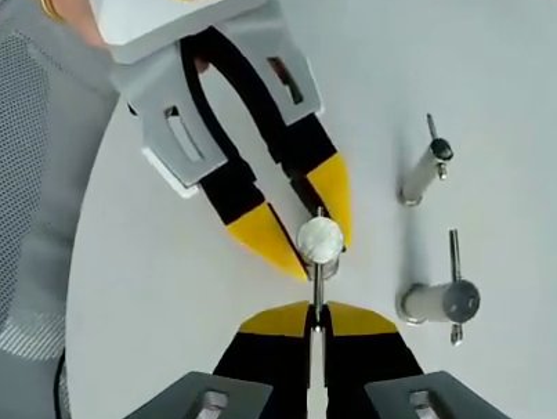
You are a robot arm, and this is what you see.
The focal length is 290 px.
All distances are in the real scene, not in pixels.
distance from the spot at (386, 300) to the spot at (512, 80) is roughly 254 mm
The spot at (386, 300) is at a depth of 166 mm.
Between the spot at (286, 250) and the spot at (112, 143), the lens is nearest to the spot at (286, 250).
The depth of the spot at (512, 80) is 206 mm.
